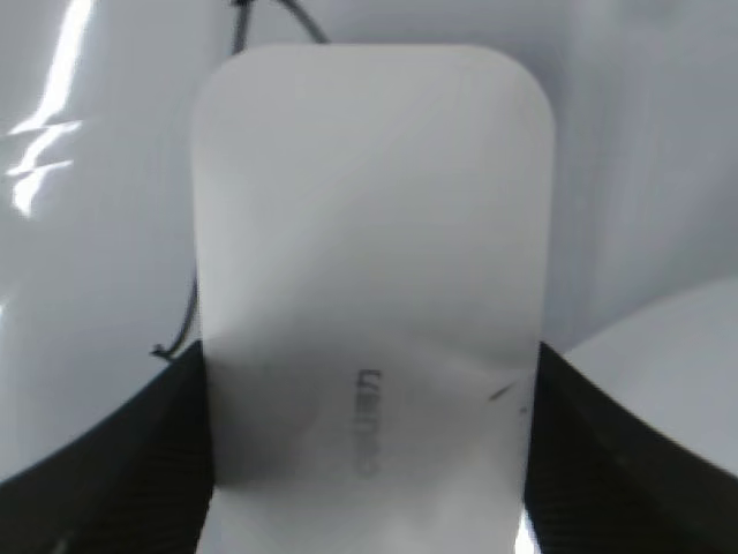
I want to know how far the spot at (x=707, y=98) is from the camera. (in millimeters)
Somewhere near 121 mm.
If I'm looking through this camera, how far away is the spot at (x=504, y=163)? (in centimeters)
Depth: 9.8 cm.
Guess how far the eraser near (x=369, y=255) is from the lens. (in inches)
About 4.0 in.
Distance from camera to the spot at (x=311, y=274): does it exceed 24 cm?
No
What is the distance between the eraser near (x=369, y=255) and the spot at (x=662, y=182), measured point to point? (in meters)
They're about 0.072 m apart.
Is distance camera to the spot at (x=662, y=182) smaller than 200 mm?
Yes
